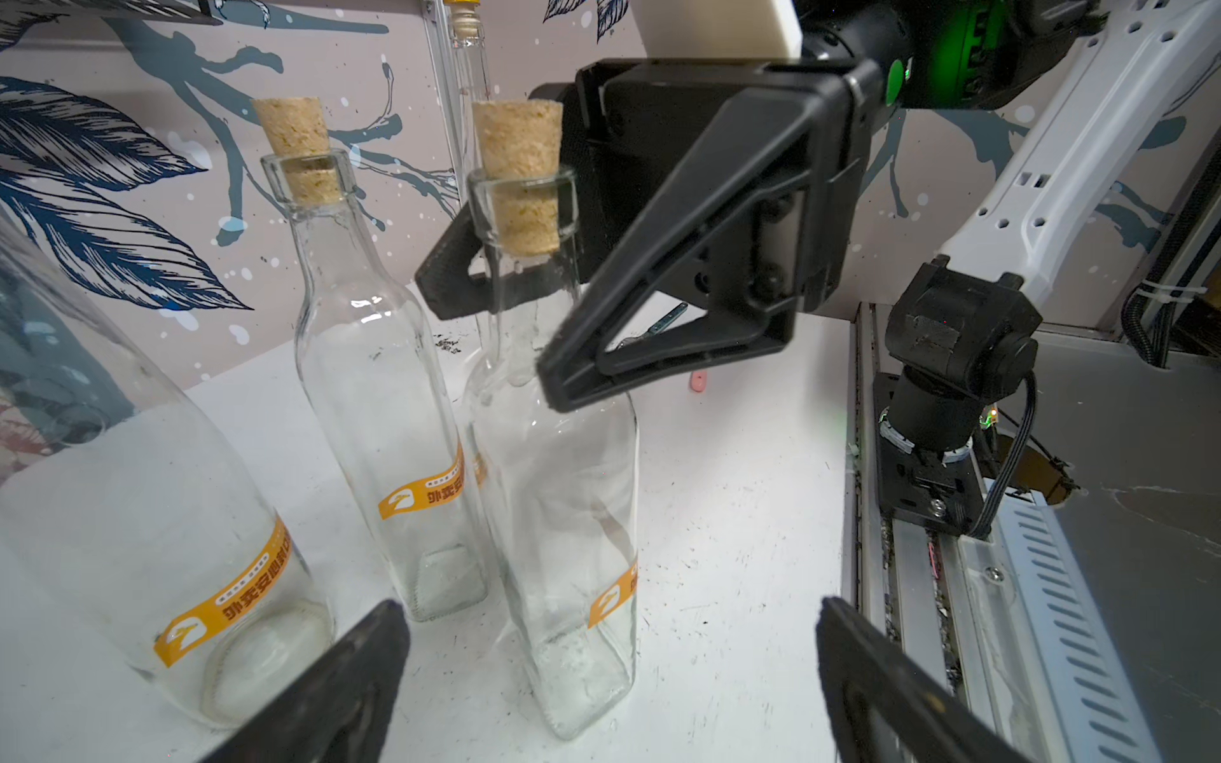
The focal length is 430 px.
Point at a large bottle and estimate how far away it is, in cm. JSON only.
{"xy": [366, 353], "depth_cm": 18.8}
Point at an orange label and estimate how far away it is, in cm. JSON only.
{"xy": [197, 626], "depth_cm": 19.1}
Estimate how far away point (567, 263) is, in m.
0.120
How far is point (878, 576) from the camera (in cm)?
30.0
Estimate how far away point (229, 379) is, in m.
0.526
